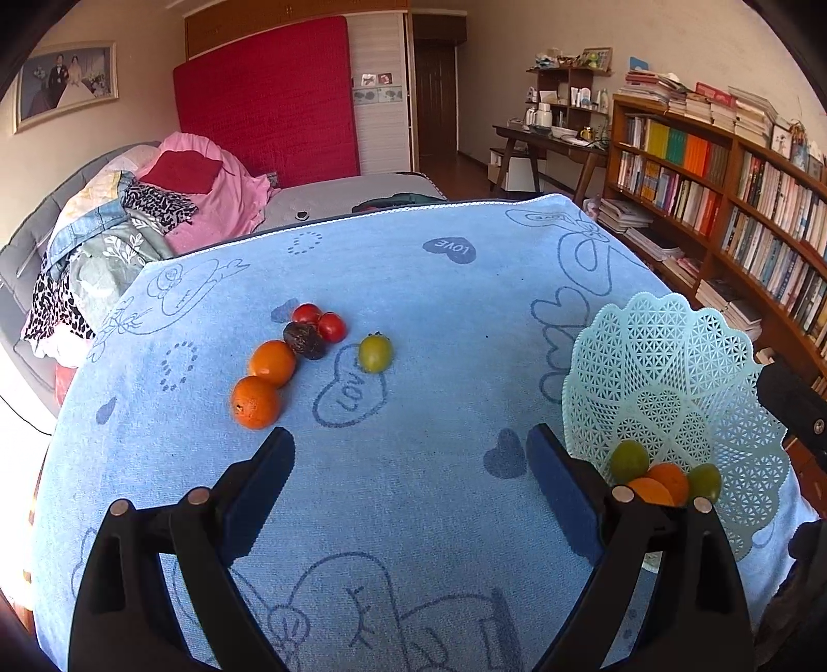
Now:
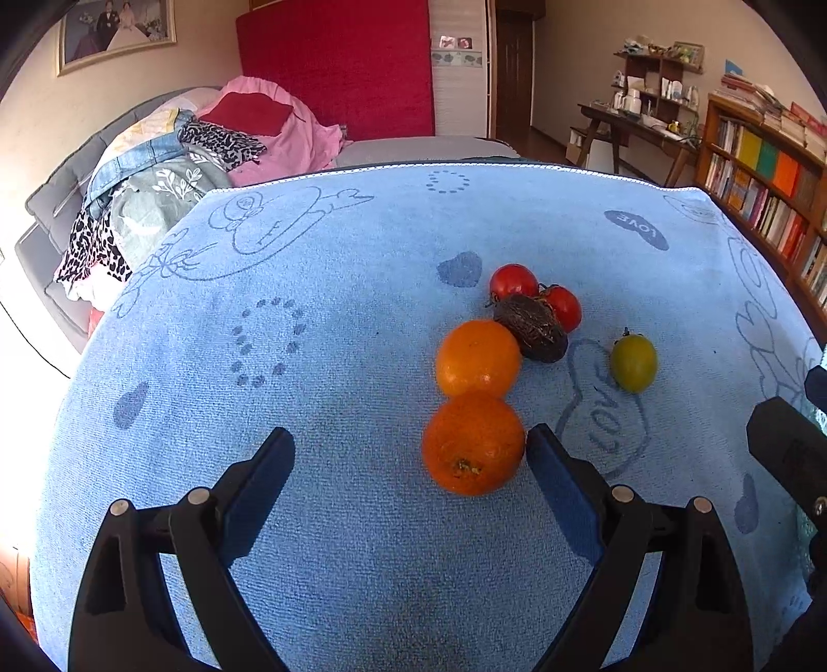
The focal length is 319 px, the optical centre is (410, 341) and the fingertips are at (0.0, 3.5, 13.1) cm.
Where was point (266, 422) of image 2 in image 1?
[175, 406]
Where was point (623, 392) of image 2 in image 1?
[371, 373]
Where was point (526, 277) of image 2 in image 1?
[310, 311]
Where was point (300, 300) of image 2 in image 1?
[195, 341]
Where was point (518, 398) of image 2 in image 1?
[298, 381]
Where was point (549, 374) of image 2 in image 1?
[322, 367]
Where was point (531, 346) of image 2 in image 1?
[296, 352]
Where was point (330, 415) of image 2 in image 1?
[203, 399]
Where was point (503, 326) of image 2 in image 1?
[284, 343]
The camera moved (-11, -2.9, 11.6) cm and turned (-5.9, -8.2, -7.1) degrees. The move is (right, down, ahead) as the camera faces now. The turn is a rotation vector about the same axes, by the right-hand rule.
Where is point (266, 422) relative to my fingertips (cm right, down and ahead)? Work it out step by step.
Same point in image 1: (175, 406)
Lens distortion: too large to triangulate
Estimated depth ≈ 13.8 cm
Right of the camera ≈ -6.9 cm
Down from the camera ≈ 3.8 cm
Offset = (right, down, depth) - fingertips = (-6.9, 3.8, 13.8) - (0.0, 3.5, 13.1) = (-6.9, 0.3, 0.7) cm
If I closed now, would that point be between the fingertips? no
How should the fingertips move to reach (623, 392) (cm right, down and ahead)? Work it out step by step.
Same point in image 1: (371, 373)
Lens distortion: too large to triangulate
Estimated depth ≈ 14.2 cm
Right of the camera ≈ 11.5 cm
Down from the camera ≈ 2.7 cm
Offset = (right, down, depth) - fingertips = (11.5, 2.7, 14.2) - (0.0, 3.5, 13.1) = (11.5, -0.8, 1.1) cm
If I closed now, would that point be between the fingertips? no
